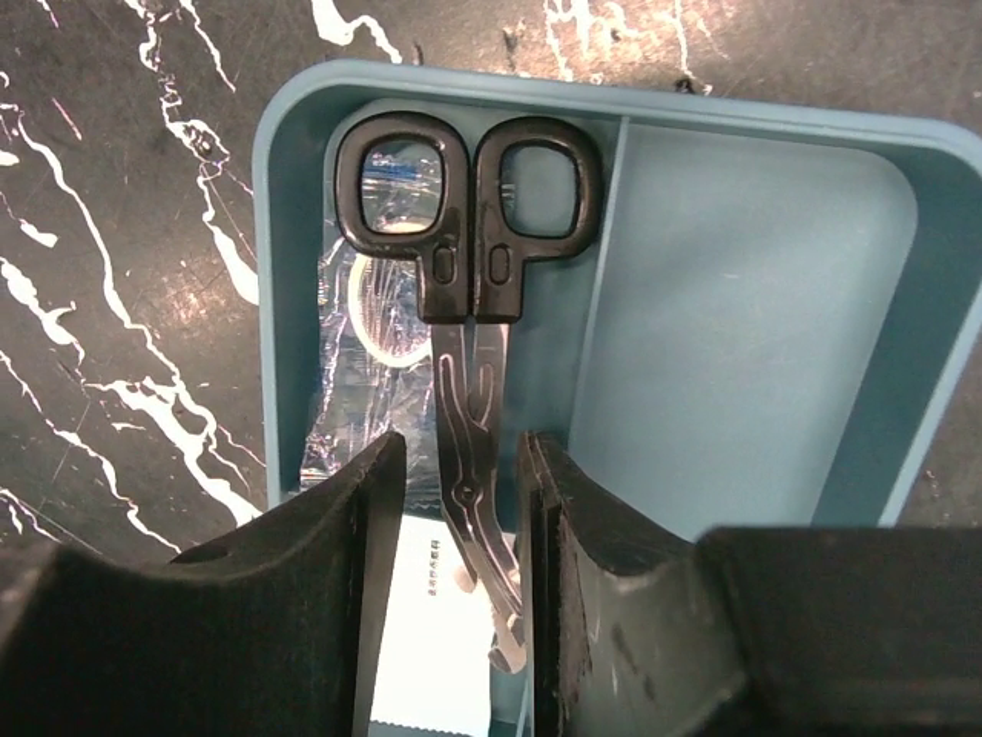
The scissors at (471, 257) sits 14.1 centimeters from the camera.
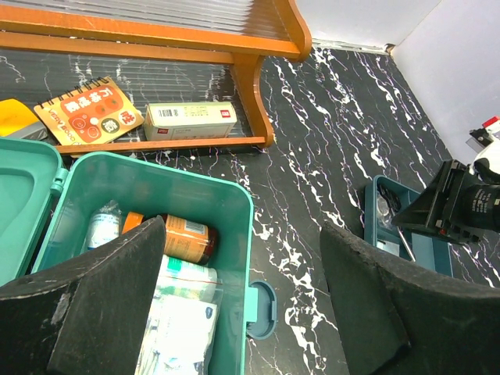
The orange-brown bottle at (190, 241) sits 32.5 centimeters from the camera.
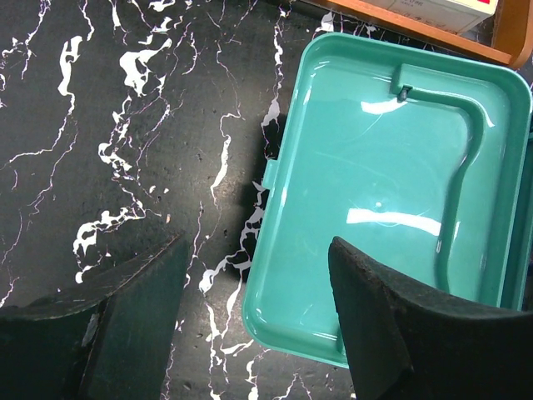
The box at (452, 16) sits 29.6 centimeters from the camera.
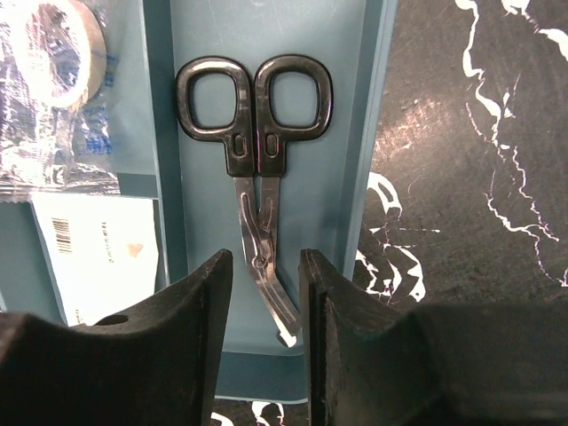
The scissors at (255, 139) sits 14.5 centimeters from the camera.
